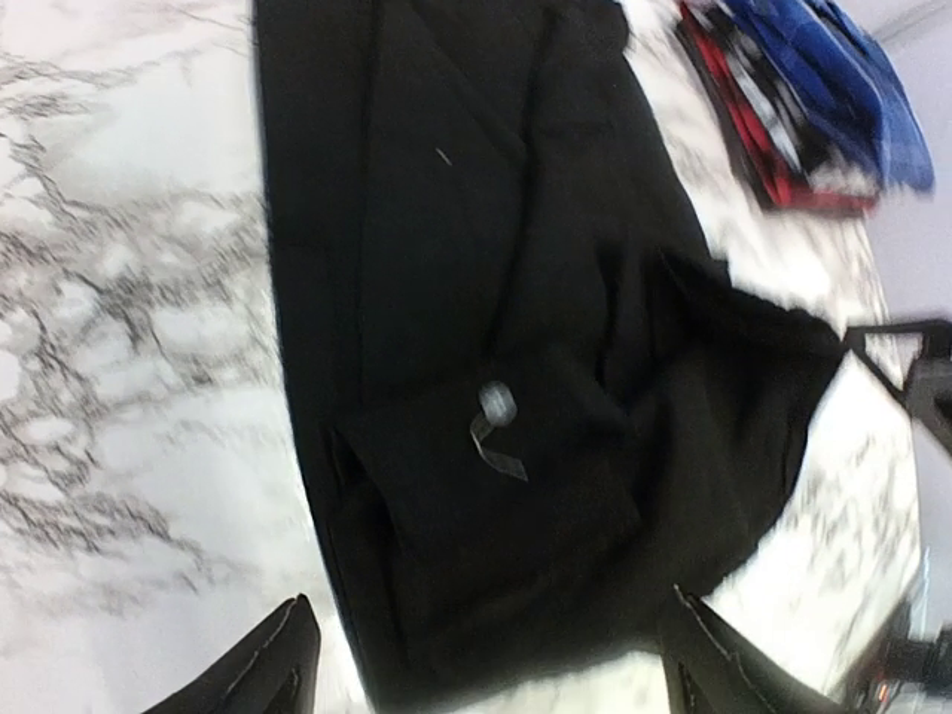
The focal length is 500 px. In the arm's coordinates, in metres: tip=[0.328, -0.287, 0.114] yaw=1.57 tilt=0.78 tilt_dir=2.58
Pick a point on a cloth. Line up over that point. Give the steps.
Cloth: pixel (488, 600)
Spot straight below the gripper: (372, 555)
Offset right in the image ~ 0.046 m
Offset up in the image ~ -0.020 m
Image right, in the arm's axes = (cos(yaw), sin(yaw)) = (cos(1.57), sin(1.57)) = (0.001, 1.000)
Image up, in the arm's axes = (-sin(yaw), cos(yaw)) = (-1.000, 0.001)
Move = offset right * image right + offset up * image up = 0.046 * (0.001, 1.000) + (-0.020) * (-1.000, 0.001) = (0.020, 0.046) m
Target = tip + move = (0.328, -0.287) + (0.020, 0.046) = (0.348, -0.241) m
Distance to move = sqrt(0.020**2 + 0.046**2) = 0.050 m
Already lined up (within 0.02 m)? 0.050 >= 0.02, so no
